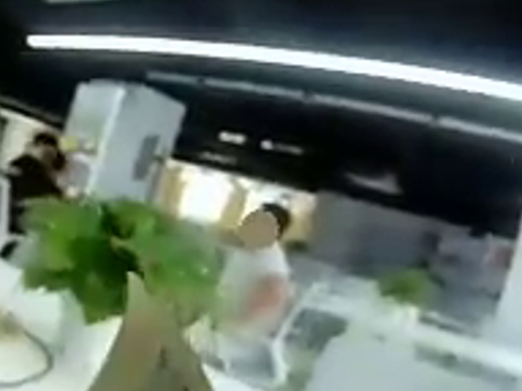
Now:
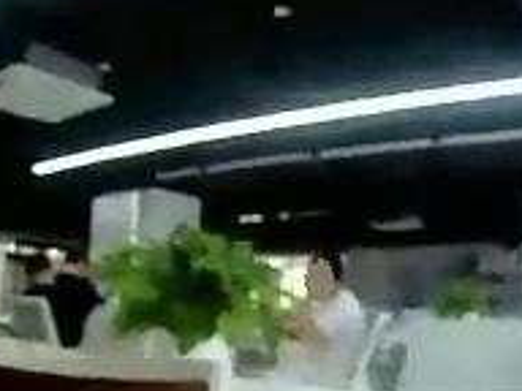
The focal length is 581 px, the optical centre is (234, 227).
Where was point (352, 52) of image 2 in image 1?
[369, 12]
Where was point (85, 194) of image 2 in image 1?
[73, 76]
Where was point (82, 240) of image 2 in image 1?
[61, 119]
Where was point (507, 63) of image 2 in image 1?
[520, 69]
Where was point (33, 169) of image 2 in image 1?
[28, 40]
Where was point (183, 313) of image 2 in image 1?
[96, 284]
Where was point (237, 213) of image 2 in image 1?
[220, 129]
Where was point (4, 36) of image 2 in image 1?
out of view
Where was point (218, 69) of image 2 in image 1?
out of view
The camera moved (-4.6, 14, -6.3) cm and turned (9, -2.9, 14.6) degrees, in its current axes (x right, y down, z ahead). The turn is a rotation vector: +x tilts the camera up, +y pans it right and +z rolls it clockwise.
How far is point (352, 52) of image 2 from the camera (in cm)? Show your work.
In image 1: (369, 12)
Lens distortion: too large to triangulate
Estimated depth ≈ 385.2 cm
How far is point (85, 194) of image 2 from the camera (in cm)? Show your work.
In image 1: (73, 76)
Lens distortion: too large to triangulate
Estimated depth ≈ 548.4 cm
